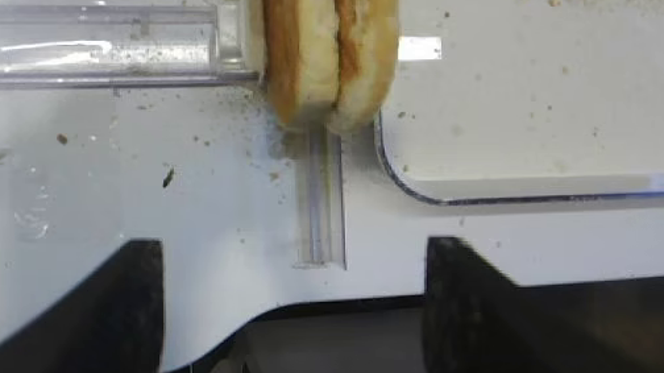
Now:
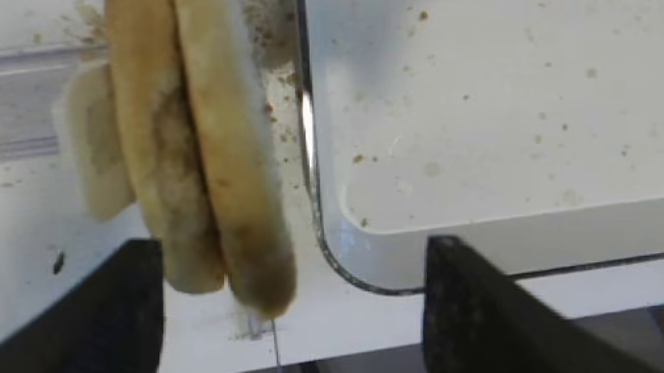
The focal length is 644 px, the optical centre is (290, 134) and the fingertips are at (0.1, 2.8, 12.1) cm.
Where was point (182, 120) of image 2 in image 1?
out of view
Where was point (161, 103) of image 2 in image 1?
out of view
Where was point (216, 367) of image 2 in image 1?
[278, 295]
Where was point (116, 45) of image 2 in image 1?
out of view
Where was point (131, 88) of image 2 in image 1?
out of view
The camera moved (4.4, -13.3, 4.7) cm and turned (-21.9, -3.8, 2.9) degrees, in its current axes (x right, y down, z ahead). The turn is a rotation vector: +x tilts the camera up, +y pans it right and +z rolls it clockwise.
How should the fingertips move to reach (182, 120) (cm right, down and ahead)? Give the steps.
Same point in image 1: out of view, so can't triangulate
Estimated depth ≈ 13.3 cm
Right of the camera = (x − centre x) × depth / focal length = (182 − 290) × 13.3 / 644 = -2.2 cm
Down from the camera = (y − centre y) × depth / focal length = (120 − 134) × 13.3 / 644 = -0.3 cm
Offset = (right, down, depth) − fingertips = (-2.2, -0.3, 13.3) − (0.1, 2.8, 12.1) = (-2.3, -3.1, 1.2) cm
Would the fingertips close on that exact spot? no
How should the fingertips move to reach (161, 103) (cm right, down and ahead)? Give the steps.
Same point in image 1: out of view, so can't triangulate
Estimated depth ≈ 13.1 cm
Right of the camera = (x − centre x) × depth / focal length = (161 − 290) × 13.1 / 644 = -2.6 cm
Down from the camera = (y − centre y) × depth / focal length = (103 − 134) × 13.1 / 644 = -0.6 cm
Offset = (right, down, depth) − fingertips = (-2.6, -0.6, 13.1) − (0.1, 2.8, 12.1) = (-2.7, -3.4, 1.0) cm
Would the fingertips close on that exact spot? no
